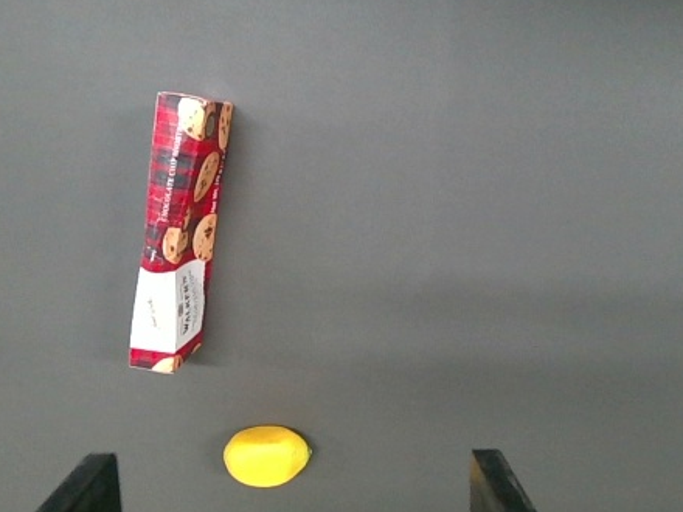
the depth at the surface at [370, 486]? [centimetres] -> 61.5
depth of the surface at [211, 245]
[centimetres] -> 55.1
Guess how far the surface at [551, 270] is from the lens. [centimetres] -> 57.6
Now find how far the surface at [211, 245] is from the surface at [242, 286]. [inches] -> 2.0
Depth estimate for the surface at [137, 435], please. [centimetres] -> 59.4
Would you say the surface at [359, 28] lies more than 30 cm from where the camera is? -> yes
